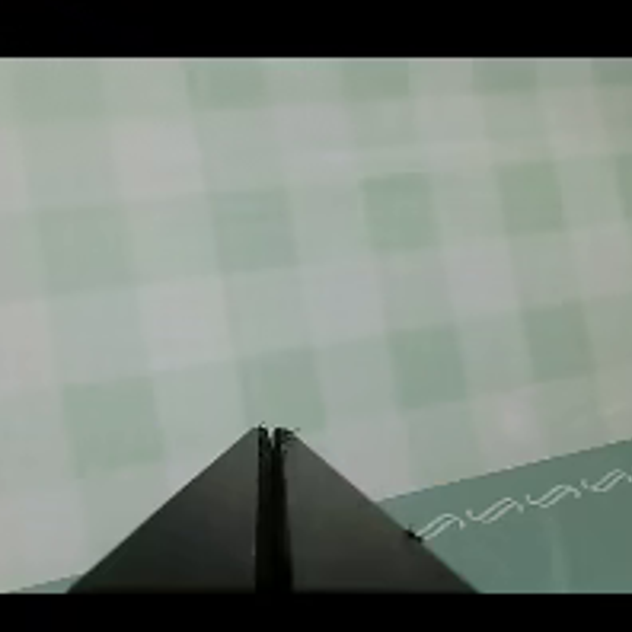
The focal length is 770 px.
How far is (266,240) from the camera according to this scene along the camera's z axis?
1.177 feet

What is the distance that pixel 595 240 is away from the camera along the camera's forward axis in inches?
16.77

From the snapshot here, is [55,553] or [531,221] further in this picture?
[531,221]

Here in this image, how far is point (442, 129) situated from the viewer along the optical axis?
0.399m

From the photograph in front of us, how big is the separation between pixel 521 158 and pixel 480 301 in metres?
0.083

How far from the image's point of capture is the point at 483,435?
15.27 inches

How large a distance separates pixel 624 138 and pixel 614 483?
0.627ft

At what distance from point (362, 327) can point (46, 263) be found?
5.82 inches

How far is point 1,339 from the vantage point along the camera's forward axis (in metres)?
0.312

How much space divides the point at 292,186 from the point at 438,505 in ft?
0.558

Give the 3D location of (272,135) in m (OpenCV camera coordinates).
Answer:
(-0.020, -0.086, 0.366)

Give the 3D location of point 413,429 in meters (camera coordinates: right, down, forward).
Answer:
(0.047, 0.055, 0.375)

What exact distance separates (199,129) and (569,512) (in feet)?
0.877

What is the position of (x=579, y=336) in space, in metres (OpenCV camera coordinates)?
(0.140, 0.011, 0.415)

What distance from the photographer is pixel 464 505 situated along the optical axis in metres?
0.379

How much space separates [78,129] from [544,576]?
1.021 feet

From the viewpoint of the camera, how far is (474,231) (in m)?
0.399

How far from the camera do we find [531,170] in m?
0.416

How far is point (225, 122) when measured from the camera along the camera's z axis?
1.173 ft
